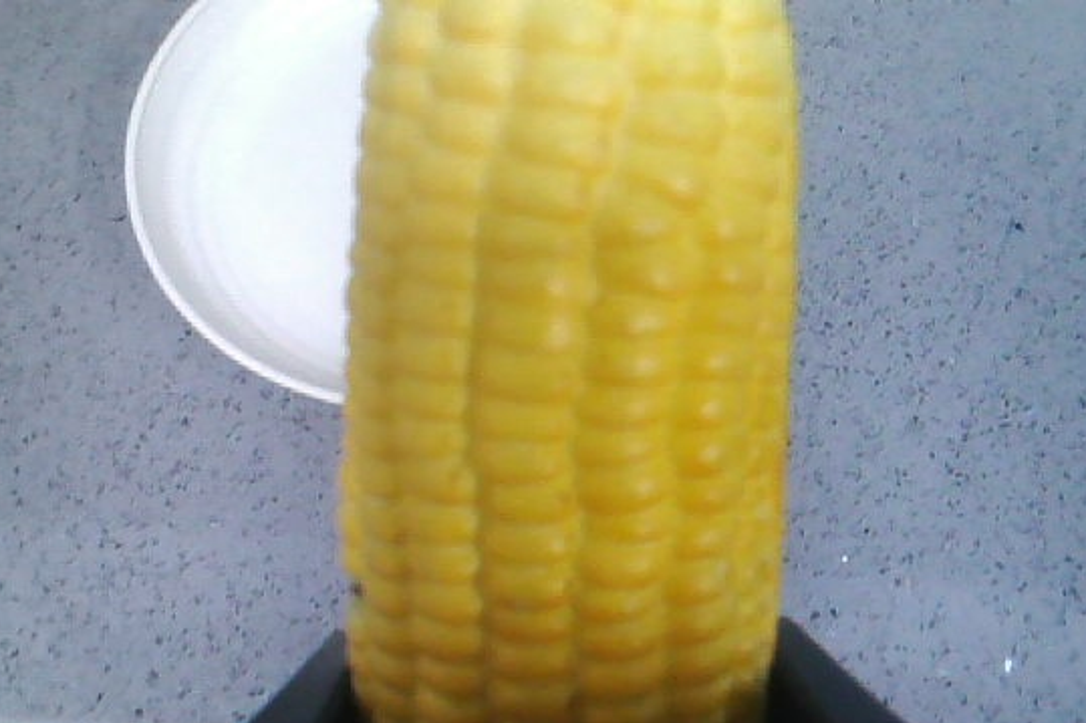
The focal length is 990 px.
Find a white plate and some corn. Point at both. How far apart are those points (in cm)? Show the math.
White plate: pixel (246, 109), depth: about 36.0 cm
Corn: pixel (573, 291), depth: about 8.4 cm
Gap in the image plane: about 15.6 cm
Depth gap = 36.0 - 8.4 = 27.6 cm
Total distance = sqrt(gap in the image plane^2 + depth gap^2) = sqrt(15.6^2 + 27.6^2) = 31.7 cm
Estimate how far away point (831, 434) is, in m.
0.328
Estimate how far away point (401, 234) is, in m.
0.087
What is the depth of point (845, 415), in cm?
33.0
